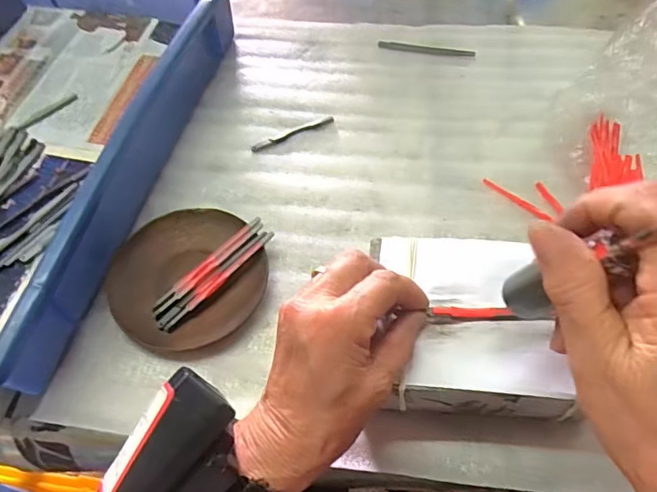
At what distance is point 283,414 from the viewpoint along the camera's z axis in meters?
0.24

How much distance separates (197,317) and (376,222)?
157 mm

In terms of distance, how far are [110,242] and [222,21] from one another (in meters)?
0.24

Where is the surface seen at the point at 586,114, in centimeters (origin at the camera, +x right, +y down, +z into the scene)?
(20.8, -10.6, 40.1)

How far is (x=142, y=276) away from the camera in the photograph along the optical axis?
373mm

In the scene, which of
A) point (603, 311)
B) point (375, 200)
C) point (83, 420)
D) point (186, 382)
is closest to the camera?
point (603, 311)

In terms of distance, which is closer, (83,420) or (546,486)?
(546,486)

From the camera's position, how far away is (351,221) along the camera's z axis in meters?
0.41

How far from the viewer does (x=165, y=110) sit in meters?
0.41

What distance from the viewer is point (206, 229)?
39.6 centimetres

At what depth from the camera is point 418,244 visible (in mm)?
322

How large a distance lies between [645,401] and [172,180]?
371 millimetres

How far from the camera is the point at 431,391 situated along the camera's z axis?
0.28 meters

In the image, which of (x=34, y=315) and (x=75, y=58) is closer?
(x=34, y=315)

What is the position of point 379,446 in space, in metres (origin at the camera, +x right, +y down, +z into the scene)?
(0.032, 0.128, 0.317)

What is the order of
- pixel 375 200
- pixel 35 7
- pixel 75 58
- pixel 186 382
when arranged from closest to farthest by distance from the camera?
pixel 186 382
pixel 375 200
pixel 75 58
pixel 35 7

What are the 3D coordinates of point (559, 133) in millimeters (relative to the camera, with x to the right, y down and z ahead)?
(189, -92, 406)

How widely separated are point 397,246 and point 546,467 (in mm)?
163

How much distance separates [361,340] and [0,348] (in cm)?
20.9

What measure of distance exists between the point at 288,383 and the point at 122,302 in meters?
0.18

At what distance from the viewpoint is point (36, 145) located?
1.499 feet

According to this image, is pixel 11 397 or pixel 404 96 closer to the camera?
pixel 11 397

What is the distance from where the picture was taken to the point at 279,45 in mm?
522
